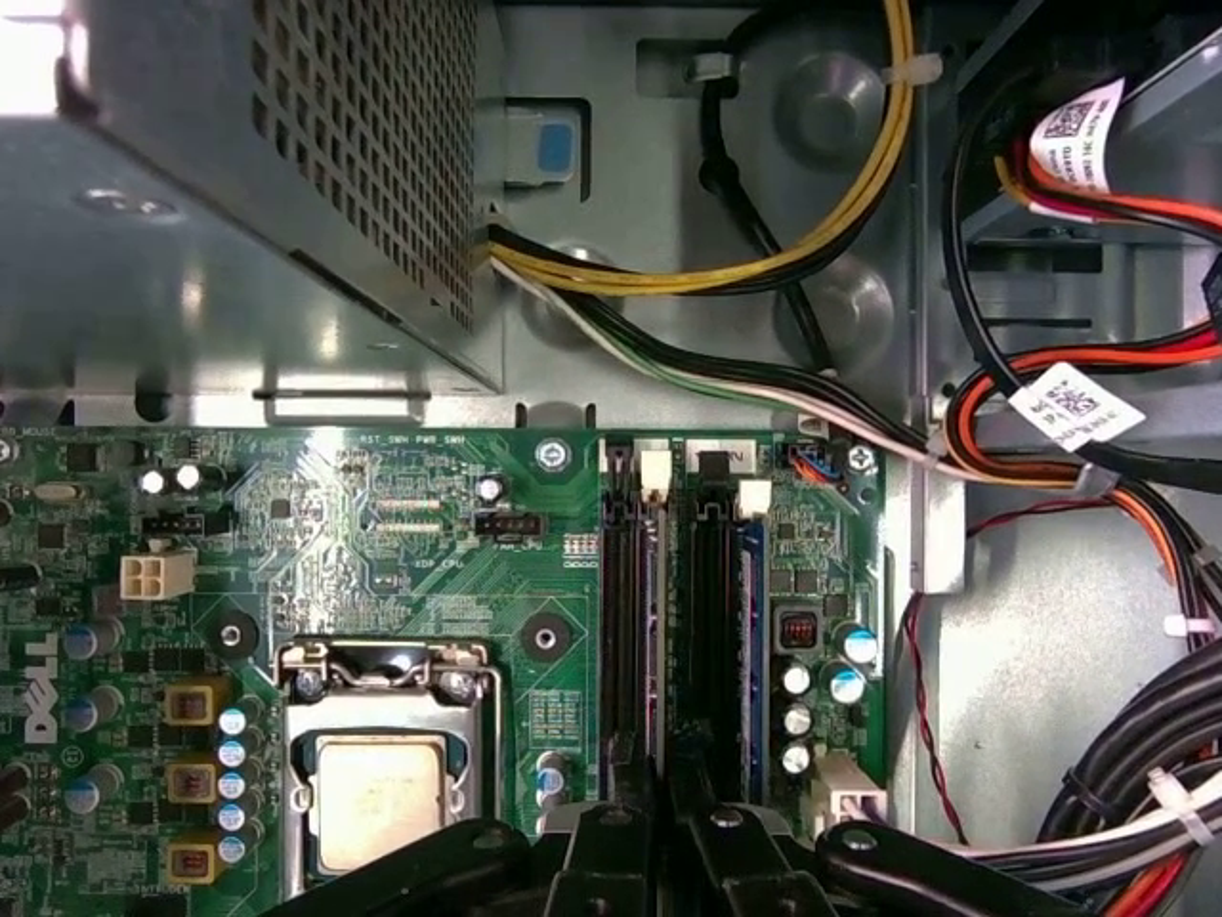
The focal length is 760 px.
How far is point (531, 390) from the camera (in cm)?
18.9
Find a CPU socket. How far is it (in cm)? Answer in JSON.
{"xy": [392, 721], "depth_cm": 17.4}
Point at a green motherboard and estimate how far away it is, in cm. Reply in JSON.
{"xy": [193, 574], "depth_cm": 17.8}
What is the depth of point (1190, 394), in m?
0.101
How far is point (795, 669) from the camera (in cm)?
16.8
